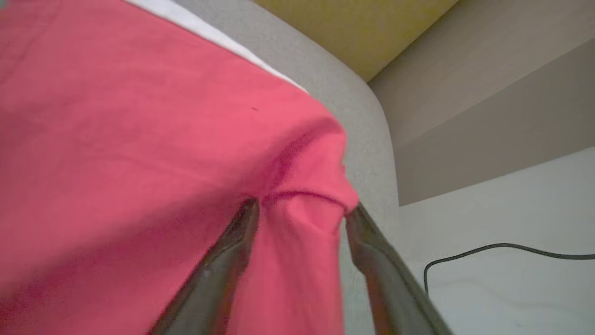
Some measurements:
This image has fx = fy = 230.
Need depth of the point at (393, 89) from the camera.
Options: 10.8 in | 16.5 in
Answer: 16.5 in
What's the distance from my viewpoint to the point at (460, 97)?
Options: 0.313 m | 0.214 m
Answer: 0.313 m
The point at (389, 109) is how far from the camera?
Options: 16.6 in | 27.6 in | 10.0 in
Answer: 16.6 in
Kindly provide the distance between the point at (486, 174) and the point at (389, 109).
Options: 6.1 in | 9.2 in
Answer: 9.2 in
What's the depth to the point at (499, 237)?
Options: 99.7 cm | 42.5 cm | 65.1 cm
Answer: 42.5 cm
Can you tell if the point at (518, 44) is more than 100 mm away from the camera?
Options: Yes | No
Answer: Yes
